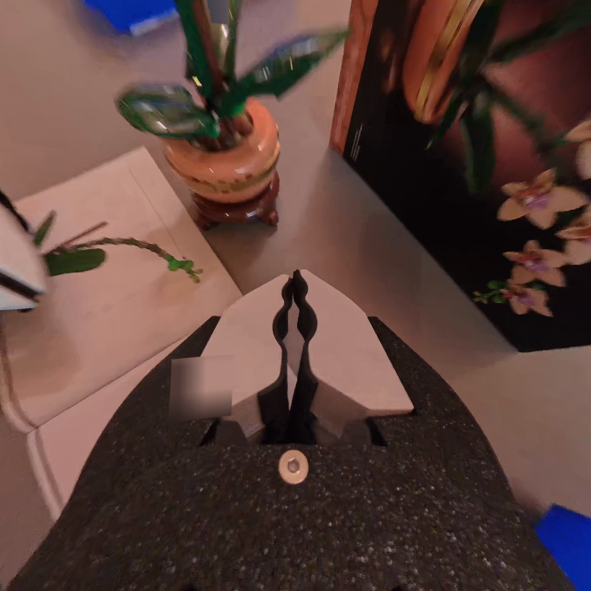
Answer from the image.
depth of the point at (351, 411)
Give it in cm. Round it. 6cm
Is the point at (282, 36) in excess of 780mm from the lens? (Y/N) N
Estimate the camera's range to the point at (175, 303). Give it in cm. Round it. 20cm
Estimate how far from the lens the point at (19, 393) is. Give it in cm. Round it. 18cm
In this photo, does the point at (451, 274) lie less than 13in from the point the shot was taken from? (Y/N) Y
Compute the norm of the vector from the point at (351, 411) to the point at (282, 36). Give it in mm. 441mm
